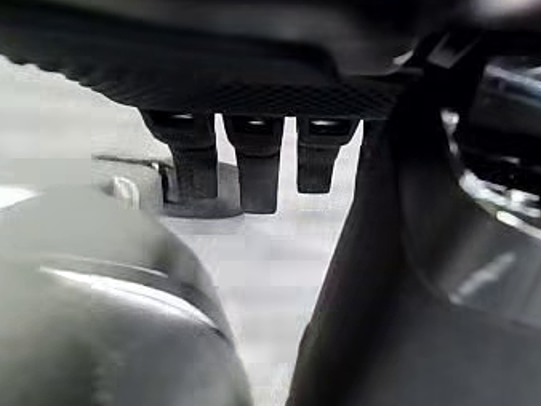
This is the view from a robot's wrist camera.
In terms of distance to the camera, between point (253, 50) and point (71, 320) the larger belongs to point (71, 320).
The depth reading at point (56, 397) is 10.3cm.
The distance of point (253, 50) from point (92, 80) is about 3.3cm.
